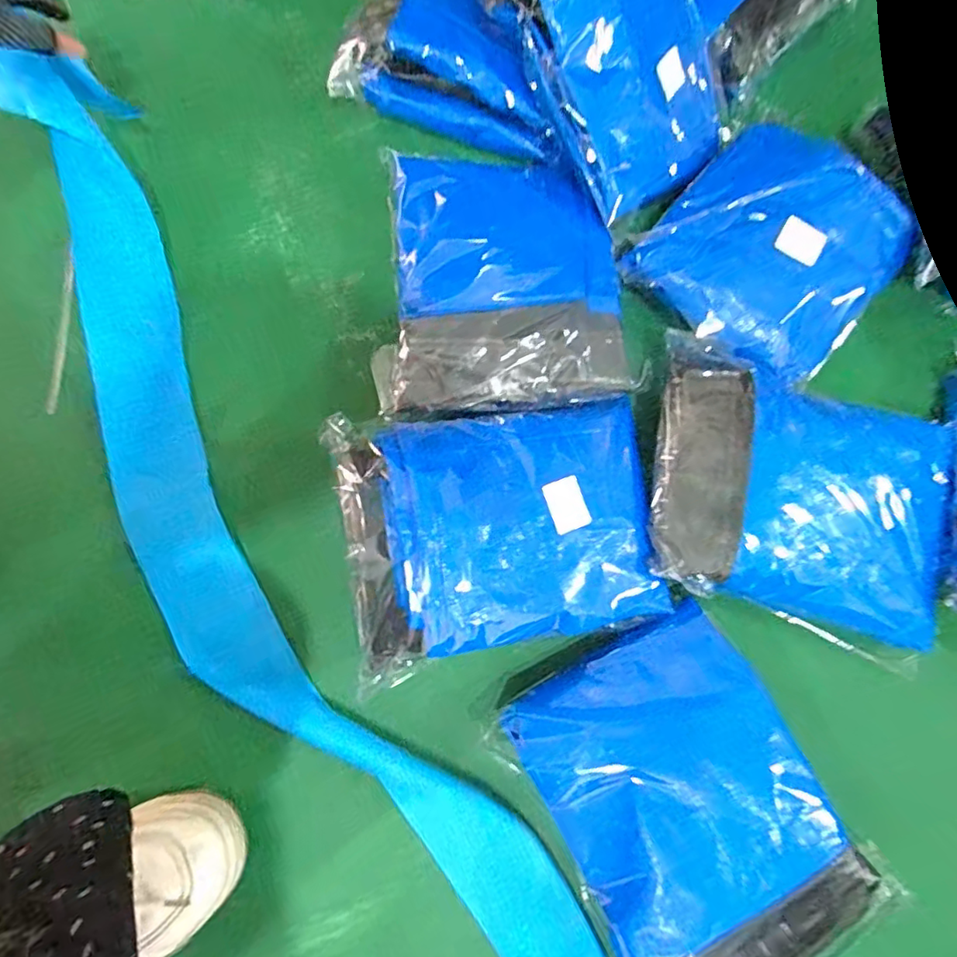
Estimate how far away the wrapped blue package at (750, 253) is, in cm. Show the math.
Opposite edges: (844, 149), (697, 337)
Actual size ≈ 21.8 cm
Size in the image = √((844 - 697)² + (337 - 149)²) = 239 px
Focal length ≈ 580 px
Depth = focal length × actual size / size in the image = 580 × 21.8 / 239 = 52.9 cm
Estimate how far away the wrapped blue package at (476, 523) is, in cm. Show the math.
Opposite edges: (347, 552), (647, 500)
Actual size ≈ 23.3 cm
Size in the image = √((647 - 347)² + (552 - 500)²) = 304 px
Depth = focal length × actual size / size in the image = 580 × 23.3 / 304 = 44.5 cm
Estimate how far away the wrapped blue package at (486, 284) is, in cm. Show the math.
Opposite edges: (371, 365), (629, 365)
Actual size ≈ 23.4 cm
Size in the image = 629 - 371 = 258 px
Depth = focal length × actual size / size in the image = 580 × 23.4 / 258 = 52.6 cm
